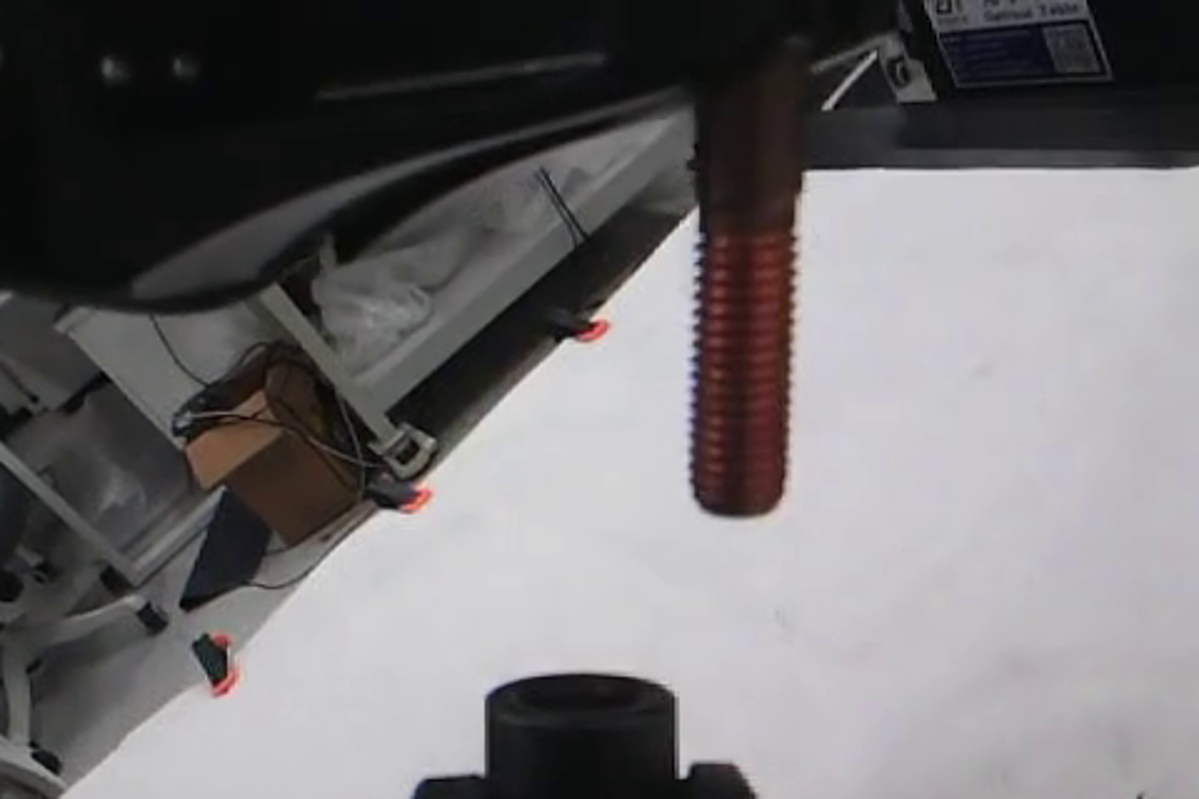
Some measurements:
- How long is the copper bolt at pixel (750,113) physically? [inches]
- 1.6 inches
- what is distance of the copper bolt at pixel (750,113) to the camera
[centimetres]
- 10.8 centimetres
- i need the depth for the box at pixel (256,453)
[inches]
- 94.5 inches
